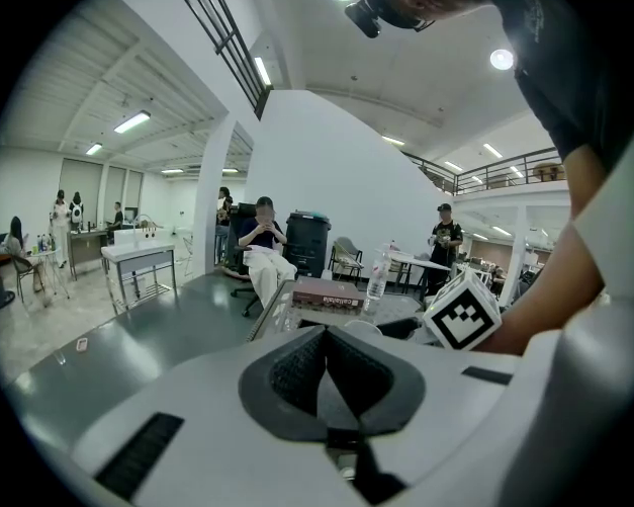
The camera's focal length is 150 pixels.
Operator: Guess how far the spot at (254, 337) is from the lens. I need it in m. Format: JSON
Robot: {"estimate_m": 0.293}
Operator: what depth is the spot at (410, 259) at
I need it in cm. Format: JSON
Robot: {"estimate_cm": 137.9}
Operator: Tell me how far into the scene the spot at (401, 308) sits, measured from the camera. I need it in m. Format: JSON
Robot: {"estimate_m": 0.554}
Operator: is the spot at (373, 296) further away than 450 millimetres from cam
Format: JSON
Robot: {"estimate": true}
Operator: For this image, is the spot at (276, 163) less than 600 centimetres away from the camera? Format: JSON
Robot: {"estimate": true}
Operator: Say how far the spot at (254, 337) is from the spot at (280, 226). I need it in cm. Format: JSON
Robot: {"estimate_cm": 251.1}
